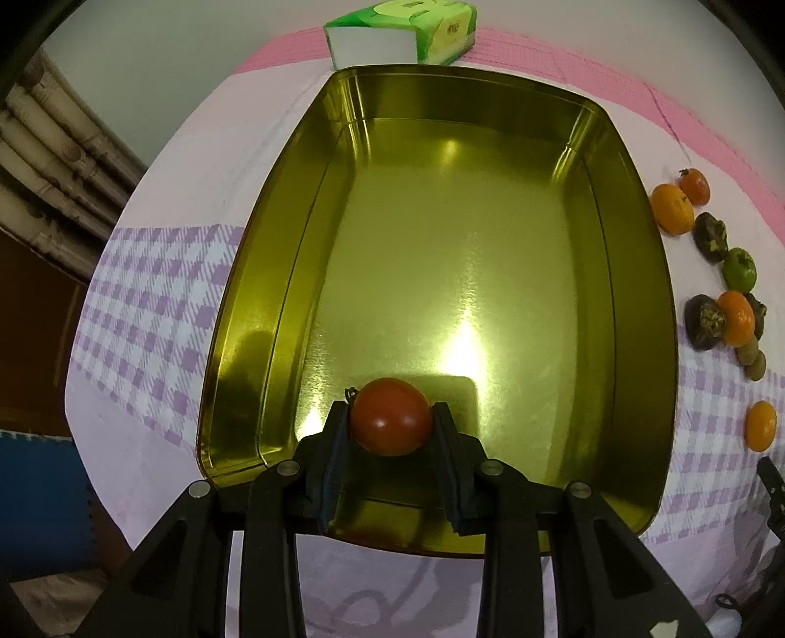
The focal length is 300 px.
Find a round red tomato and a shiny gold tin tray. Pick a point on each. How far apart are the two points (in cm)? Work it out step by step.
Round red tomato: at (391, 417), depth: about 10.2 cm
Shiny gold tin tray: at (633, 255), depth: about 11.3 cm
Difference in the image plane: about 14.0 cm
Depth difference = 11.3 - 10.2 = 1.1 cm
Straight-line distance = sqrt(difference in the image plane^2 + depth difference^2) = sqrt(14.0^2 + 1.1^2) = 14.0 cm
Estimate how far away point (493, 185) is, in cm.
15.6
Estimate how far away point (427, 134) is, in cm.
17.0
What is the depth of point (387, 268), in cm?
14.8
